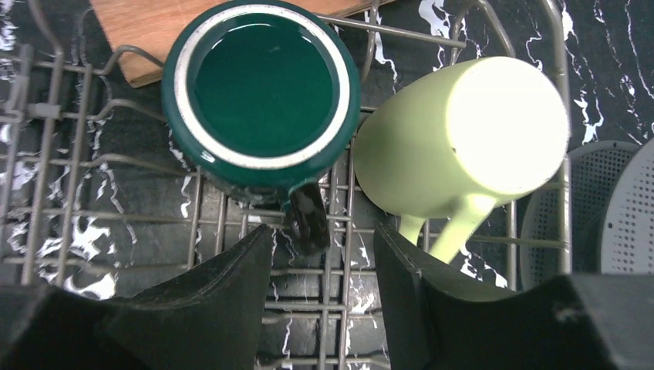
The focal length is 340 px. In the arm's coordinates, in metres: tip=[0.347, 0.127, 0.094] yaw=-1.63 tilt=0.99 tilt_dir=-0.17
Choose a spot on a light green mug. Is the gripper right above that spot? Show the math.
Light green mug: pixel (460, 148)
Where the gripper would land: (317, 230)
Gap right in the picture ~ 0.052 m
Gap up in the picture ~ 0.033 m
Picture right, in the arm's axes = (cos(yaw), sin(yaw)) = (cos(-1.63), sin(-1.63)) = (-0.059, -0.998)
Picture up, in the arm's axes = (-sin(yaw), cos(yaw)) = (0.998, -0.059)
Move = gap right * picture right + gap up * picture up = 0.052 * (-0.059, -0.998) + 0.033 * (0.998, -0.059) = (0.030, -0.054) m
New position = tip + move = (0.347, 0.127) + (0.030, -0.054) = (0.377, 0.073) m
Length of the move = sqrt(0.030**2 + (-0.054)**2) = 0.062 m
Lined up (within 0.02 m)? 0.062 >= 0.02, so no
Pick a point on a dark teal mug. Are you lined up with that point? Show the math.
Dark teal mug: pixel (262, 89)
Where the gripper would land: (317, 230)
Gap right in the picture ~ -0.028 m
Gap up in the picture ~ 0.058 m
Picture right, in the arm's axes = (cos(yaw), sin(yaw)) = (cos(-1.63), sin(-1.63)) = (-0.059, -0.998)
Picture up, in the arm's axes = (-sin(yaw), cos(yaw)) = (0.998, -0.059)
Move = gap right * picture right + gap up * picture up = -0.028 * (-0.059, -0.998) + 0.058 * (0.998, -0.059) = (0.060, 0.025) m
New position = tip + move = (0.347, 0.127) + (0.060, 0.025) = (0.407, 0.152) m
Length of the move = sqrt(0.060**2 + 0.025**2) = 0.065 m
Lined up (within 0.02 m)? 0.065 >= 0.02, so no
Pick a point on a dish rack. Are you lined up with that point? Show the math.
Dish rack: pixel (19, 112)
Where the gripper would land: (317, 230)
Gap right in the picture ~ -0.167 m
Gap up in the picture ~ 0.069 m
Picture right, in the arm's axes = (cos(yaw), sin(yaw)) = (cos(-1.63), sin(-1.63)) = (-0.059, -0.998)
Picture up, in the arm's axes = (-sin(yaw), cos(yaw)) = (0.998, -0.059)
Move = gap right * picture right + gap up * picture up = -0.167 * (-0.059, -0.998) + 0.069 * (0.998, -0.059) = (0.079, 0.163) m
New position = tip + move = (0.347, 0.127) + (0.079, 0.163) = (0.426, 0.290) m
Length of the move = sqrt(0.079**2 + 0.163**2) = 0.181 m
Lined up (within 0.02 m)? 0.181 >= 0.02, so no
